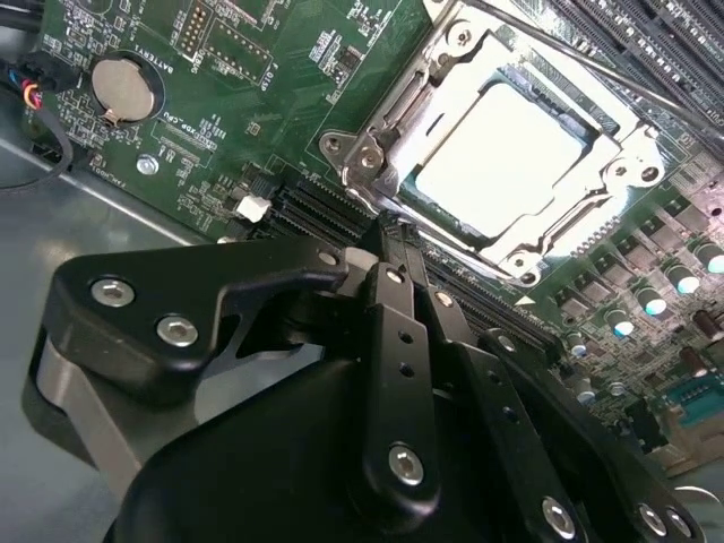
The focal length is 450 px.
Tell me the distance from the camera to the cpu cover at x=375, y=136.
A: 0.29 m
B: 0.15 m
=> B: 0.15 m
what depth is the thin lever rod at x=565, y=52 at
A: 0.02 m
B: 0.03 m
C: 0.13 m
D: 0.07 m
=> C: 0.13 m
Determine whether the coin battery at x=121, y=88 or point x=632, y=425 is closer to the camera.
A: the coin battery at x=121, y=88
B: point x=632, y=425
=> A: the coin battery at x=121, y=88
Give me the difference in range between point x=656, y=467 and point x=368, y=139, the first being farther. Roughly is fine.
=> 0.06 m
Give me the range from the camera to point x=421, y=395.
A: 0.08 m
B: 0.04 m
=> A: 0.08 m
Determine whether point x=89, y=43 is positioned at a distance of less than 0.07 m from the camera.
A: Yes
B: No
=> B: No
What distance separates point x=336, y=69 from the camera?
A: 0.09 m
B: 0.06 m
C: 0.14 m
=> C: 0.14 m
